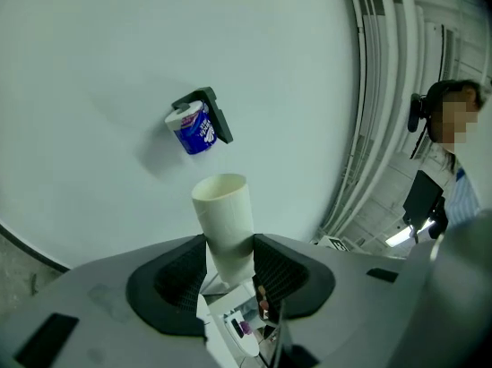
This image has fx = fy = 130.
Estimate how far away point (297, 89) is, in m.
0.541
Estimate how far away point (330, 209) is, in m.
2.529
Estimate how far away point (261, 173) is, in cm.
68.1
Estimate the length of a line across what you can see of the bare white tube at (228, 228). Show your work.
Real size ≈ 3.6 cm
Opposite edges: (206, 236), (253, 221)
Apparent size = sqrt((253 - 206)^2 + (236 - 221)^2) = 49 px
